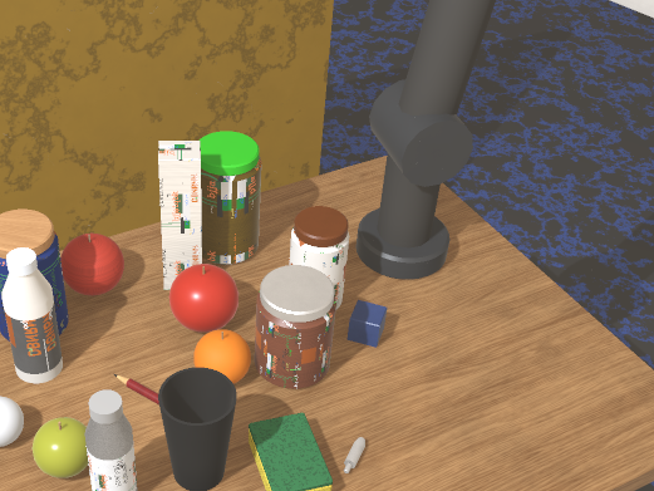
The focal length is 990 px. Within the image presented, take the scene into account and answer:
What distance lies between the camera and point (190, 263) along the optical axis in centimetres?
118.3

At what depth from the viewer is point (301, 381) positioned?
1083 mm

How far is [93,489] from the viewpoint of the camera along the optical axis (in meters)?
0.938

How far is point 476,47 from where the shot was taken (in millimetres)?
1098

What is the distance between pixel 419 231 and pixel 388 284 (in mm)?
76

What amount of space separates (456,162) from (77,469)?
21.64 inches

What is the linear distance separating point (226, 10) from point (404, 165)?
0.481 metres

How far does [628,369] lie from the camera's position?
116.2 centimetres

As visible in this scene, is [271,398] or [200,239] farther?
[200,239]

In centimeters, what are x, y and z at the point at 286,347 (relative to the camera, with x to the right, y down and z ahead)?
(-4.3, 10.8, 104.9)

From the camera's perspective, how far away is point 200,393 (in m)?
0.970

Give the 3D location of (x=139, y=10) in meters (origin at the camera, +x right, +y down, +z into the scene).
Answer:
(-0.264, -0.331, 1.394)

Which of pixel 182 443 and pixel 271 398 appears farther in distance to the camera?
pixel 271 398

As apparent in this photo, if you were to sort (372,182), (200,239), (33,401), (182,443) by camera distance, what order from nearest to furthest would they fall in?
(182,443) < (33,401) < (200,239) < (372,182)

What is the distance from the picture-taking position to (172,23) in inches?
56.47

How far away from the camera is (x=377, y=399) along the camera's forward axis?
43.06 inches

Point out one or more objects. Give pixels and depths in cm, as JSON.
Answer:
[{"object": "plug", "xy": [354, 455], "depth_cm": 101.6}, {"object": "cup", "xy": [197, 441], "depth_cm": 91.5}, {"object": "jar", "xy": [230, 196], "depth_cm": 118.0}, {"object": "cube", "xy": [367, 323], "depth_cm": 113.8}]

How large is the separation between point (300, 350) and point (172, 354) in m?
0.165
